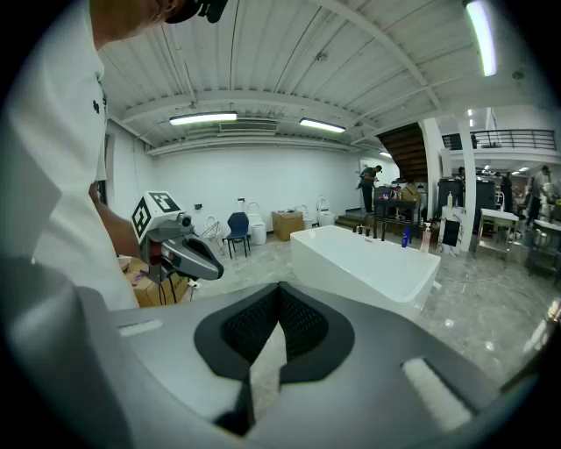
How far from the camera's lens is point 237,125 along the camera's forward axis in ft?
7.968

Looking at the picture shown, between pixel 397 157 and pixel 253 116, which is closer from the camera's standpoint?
pixel 253 116

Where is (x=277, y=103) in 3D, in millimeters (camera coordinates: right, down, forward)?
(-57, -1982, 1851)

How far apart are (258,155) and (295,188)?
1.429 metres

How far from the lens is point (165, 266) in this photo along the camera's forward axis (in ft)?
0.598

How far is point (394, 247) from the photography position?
3.357 feet

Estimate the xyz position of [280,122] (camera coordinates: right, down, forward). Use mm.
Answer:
(-17, -2352, 2795)

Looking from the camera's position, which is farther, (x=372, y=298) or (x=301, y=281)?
(x=301, y=281)

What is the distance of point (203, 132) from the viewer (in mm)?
2520

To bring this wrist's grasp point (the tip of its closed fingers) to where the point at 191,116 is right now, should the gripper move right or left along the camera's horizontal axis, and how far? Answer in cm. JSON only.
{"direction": "left", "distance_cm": 148.0}

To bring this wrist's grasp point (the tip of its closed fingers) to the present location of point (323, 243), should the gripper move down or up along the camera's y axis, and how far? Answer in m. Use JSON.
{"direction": "down", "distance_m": 0.199}

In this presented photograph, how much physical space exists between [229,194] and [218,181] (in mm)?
440

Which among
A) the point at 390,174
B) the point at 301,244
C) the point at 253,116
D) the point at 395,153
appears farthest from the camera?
the point at 390,174

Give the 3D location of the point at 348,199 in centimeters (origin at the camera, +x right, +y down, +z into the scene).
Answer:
(246.5, -72.4, 449.8)

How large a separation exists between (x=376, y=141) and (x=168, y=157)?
6.405 meters

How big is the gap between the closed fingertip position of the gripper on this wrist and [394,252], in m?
1.352

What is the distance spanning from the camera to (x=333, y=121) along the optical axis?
8.995 ft

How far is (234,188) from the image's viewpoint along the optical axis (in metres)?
3.330

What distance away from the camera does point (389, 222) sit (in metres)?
2.567

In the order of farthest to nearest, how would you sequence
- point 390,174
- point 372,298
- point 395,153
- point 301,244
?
point 390,174 → point 395,153 → point 301,244 → point 372,298

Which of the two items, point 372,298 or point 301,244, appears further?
point 301,244

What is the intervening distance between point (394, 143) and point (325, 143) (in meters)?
2.132

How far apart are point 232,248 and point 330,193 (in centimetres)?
344.5

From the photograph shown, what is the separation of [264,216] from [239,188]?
1012mm

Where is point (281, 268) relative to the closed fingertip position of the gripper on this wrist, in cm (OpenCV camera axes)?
(2.3, 71.3, 187.1)

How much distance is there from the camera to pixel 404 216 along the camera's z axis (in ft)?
8.417

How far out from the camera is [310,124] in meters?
2.333
